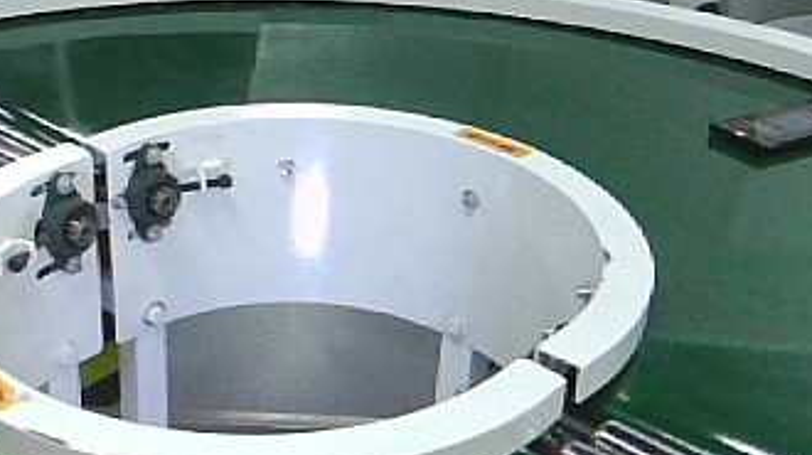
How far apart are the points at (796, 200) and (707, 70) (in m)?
0.436
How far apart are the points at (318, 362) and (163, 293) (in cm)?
110.3
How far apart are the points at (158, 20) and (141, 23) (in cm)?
2.8
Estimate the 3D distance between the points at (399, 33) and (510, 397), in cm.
101.3
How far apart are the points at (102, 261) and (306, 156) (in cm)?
24.4
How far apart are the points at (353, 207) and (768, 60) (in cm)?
59.7
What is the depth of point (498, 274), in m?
1.229
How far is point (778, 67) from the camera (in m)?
1.497
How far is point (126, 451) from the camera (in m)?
0.778
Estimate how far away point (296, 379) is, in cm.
230.8
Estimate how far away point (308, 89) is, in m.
1.467
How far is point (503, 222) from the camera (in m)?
1.200
